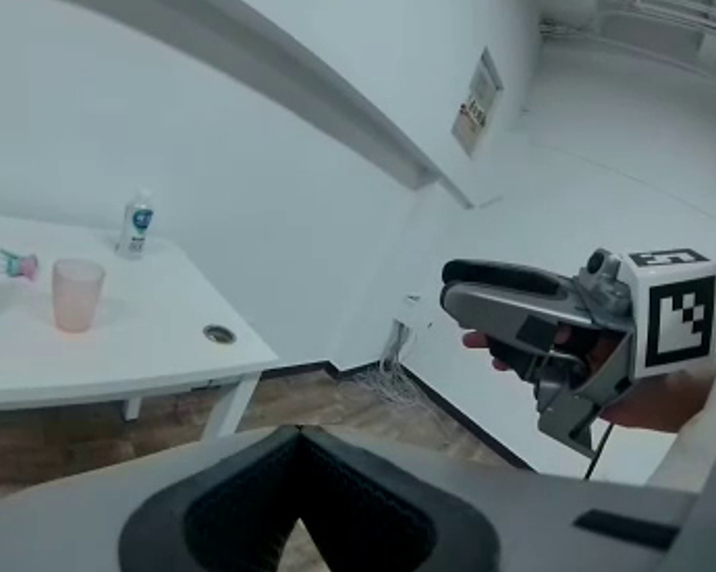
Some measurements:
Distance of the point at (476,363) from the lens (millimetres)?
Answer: 2409 mm.
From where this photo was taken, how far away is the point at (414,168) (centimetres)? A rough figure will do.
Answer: 183 cm.
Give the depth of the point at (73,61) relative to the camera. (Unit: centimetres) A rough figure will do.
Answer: 47 cm.
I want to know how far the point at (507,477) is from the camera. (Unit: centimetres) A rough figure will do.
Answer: 7 cm.
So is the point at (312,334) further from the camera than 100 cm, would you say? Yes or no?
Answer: Yes.
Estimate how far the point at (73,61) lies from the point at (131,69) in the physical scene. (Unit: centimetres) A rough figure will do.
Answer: 16 cm.
